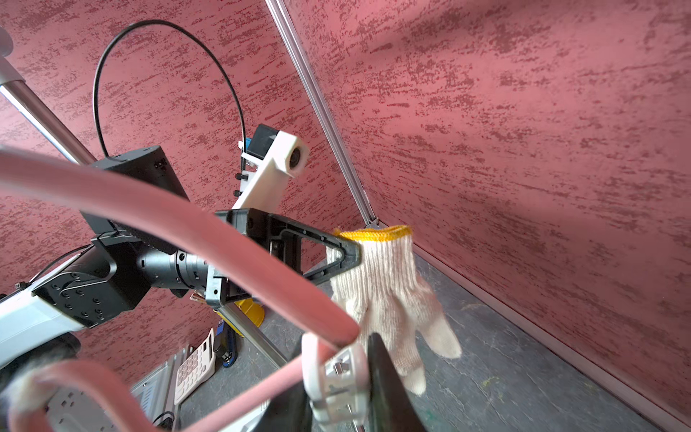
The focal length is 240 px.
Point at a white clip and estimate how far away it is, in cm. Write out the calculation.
Location: (337, 381)
Edge pixels: (304, 383), (370, 379)
Apparent size = sqrt((370 - 304)^2 + (383 - 379)^2) = 66 px
Real size ≈ 2.0 cm
Distance from the camera = focal length * real size / apparent size = 240 * 2.0 / 66 = 7.3 cm
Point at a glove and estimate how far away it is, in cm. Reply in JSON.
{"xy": [382, 293], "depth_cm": 19.0}
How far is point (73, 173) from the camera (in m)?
0.055
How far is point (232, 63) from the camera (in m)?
0.623
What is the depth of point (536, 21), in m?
0.205
